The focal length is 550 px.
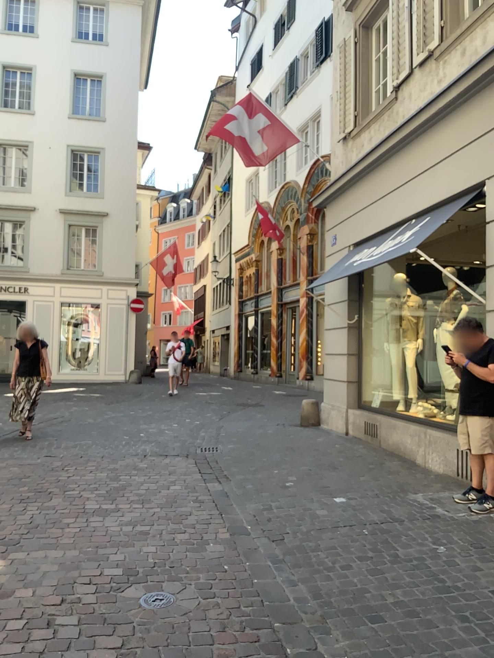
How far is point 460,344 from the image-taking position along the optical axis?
461cm

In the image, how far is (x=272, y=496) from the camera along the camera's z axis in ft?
15.7

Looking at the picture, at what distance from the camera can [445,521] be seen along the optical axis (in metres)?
4.08

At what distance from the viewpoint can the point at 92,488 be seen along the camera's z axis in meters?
4.83

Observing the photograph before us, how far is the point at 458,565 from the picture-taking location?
334 cm

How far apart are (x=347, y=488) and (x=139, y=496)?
1839mm

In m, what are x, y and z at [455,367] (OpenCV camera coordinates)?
(1.77, 0.35, 4.72)

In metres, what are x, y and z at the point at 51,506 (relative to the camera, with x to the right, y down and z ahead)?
(-1.53, 1.40, 4.31)

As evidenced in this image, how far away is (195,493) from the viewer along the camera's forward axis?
4.82 meters

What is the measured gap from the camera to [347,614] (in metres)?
2.79

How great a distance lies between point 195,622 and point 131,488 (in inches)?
92.3

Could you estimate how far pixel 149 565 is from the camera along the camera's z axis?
327 centimetres

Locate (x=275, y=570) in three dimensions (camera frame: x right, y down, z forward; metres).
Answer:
(0.16, 1.46, 3.31)

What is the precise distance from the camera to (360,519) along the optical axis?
4.17 meters
